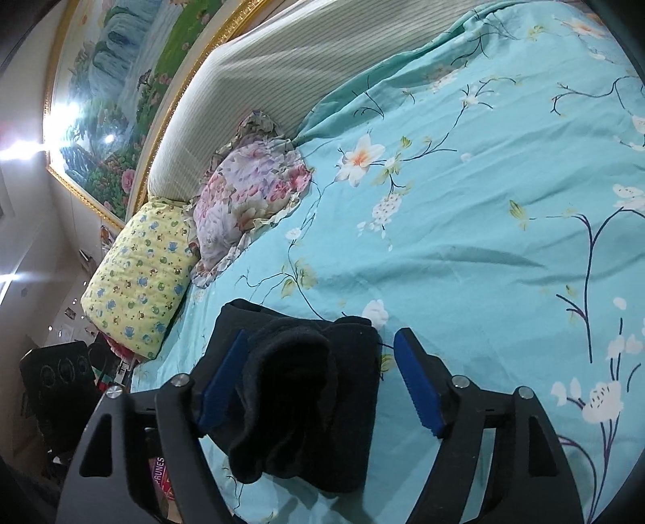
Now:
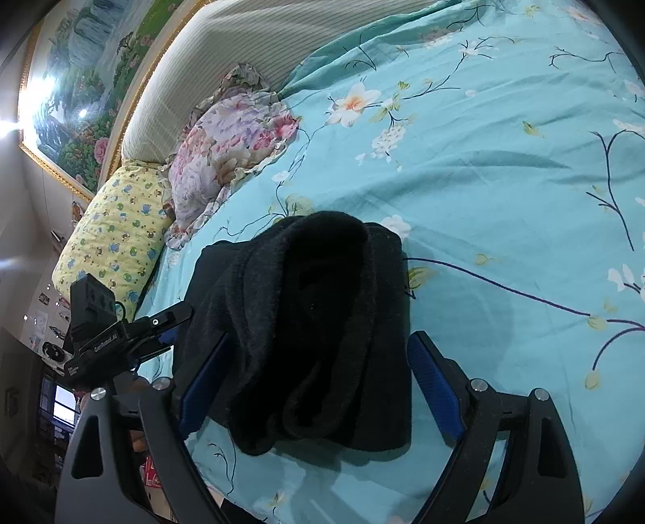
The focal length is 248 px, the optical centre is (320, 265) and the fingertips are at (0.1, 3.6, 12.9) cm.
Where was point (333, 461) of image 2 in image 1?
[312, 493]
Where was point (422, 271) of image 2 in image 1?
[391, 359]
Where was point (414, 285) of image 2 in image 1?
[384, 369]
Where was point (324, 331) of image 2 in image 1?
[294, 413]
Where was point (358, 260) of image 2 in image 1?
[323, 365]
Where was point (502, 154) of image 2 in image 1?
[476, 251]
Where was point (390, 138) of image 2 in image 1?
[387, 208]
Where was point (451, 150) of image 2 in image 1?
[435, 236]
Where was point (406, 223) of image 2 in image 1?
[385, 311]
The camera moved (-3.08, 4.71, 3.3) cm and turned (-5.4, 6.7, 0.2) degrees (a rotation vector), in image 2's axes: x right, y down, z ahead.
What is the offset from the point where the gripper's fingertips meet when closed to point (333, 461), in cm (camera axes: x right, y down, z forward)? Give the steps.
In image 1: (312, 493)
Lens distortion: too large to triangulate
Depth ~ 11.7 cm
Right of the camera ~ 0.8 cm
Down from the camera ~ 12.1 cm
Offset = (right, down, depth) - fingertips = (0.8, 12.1, 11.7) - (0.1, 3.6, 12.9) = (0.7, 8.5, -1.2) cm
If I closed now, would that point be between the fingertips? no
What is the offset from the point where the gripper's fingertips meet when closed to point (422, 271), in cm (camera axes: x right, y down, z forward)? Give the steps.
In image 1: (391, 359)
Lens distortion: small
With the camera's turn undone = (391, 359) rotated by (5.4, -6.7, -0.2) degrees = (359, 331)
Parallax in x = 359 - 422 = -63 px
Pixels from centre = 359 - 320 = 39 px
Depth = (focal length * move right - pixels from centre * move ahead) / parallax = (248 * (-3.08) - 39 * 3.3) / (-63) = (-763.84 - 128.7) / (-63) = -892.54 / (-63) = 14.2 cm
Right of the camera ~ 6.2 cm
Down from the camera ~ 0.4 cm
Offset = (right, down, depth) - fingertips = (6.2, 0.4, 14.2) - (0.1, 3.6, 12.9) = (6.1, -3.2, 1.3) cm
If I closed now, would that point be between the fingertips? no
